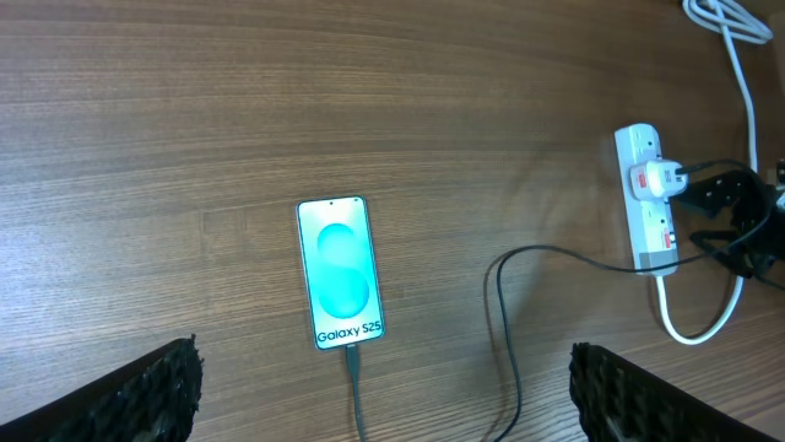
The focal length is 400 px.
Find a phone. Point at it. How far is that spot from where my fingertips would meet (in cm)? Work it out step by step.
Where the fingertips would meet: at (389, 363), depth ≈ 9.5 cm
Phone: at (336, 244), depth ≈ 39.9 cm
Forward = object depth - fingertip depth = 39.9 - 9.5 = 30.4 cm
Right of the fingertips ≈ -5.6 cm
Down from the fingertips ≈ -1.1 cm
Distance = sqrt(forward^2 + right^2 + down^2) = sqrt(30.4^2 + (-5.6)^2 + (-1.1)^2) = 30.9 cm
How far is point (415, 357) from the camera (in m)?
0.42
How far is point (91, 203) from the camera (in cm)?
34.0
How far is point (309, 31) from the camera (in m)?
0.43
